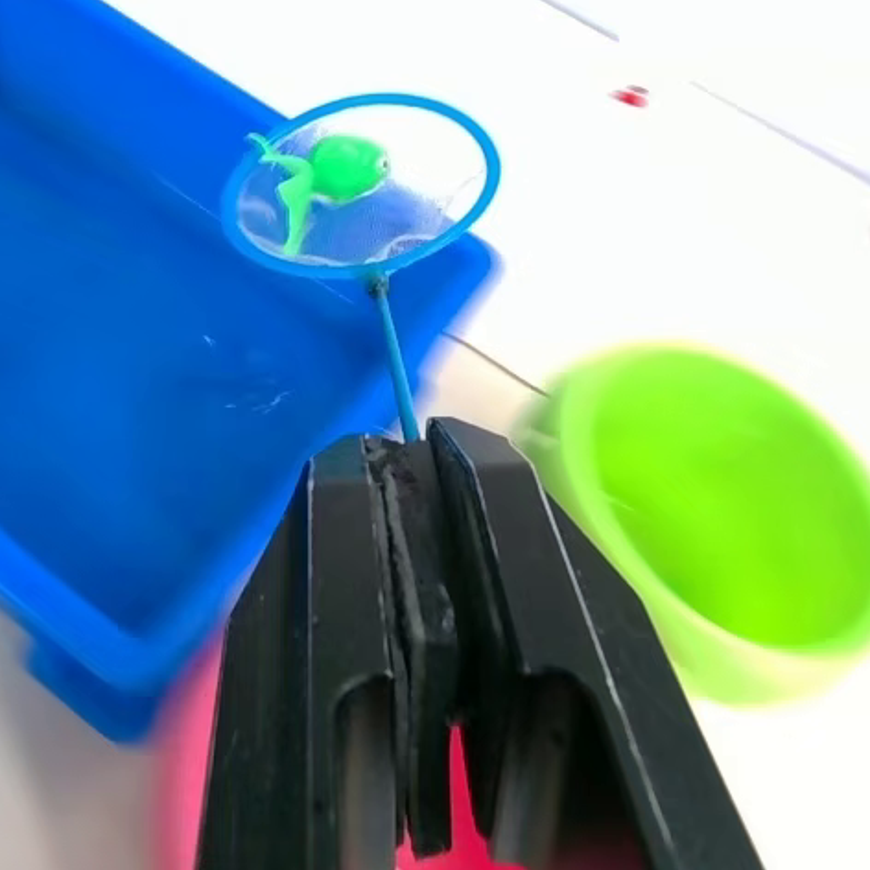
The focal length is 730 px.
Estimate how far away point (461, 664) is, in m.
0.064
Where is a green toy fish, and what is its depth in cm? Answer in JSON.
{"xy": [343, 168], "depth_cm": 18.7}
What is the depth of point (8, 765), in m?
0.199
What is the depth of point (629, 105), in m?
0.546
